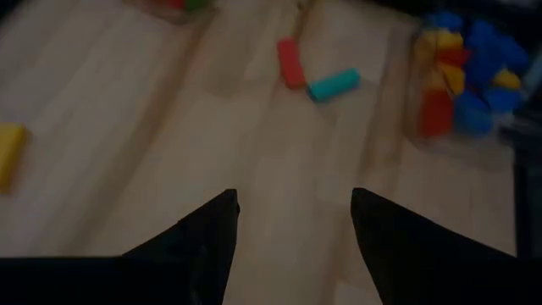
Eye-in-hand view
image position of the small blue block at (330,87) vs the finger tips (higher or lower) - higher
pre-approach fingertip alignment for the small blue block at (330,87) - right: 66 mm, up: 15 mm
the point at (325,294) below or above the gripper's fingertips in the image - below
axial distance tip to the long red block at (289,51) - 318 mm
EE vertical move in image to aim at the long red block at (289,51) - up
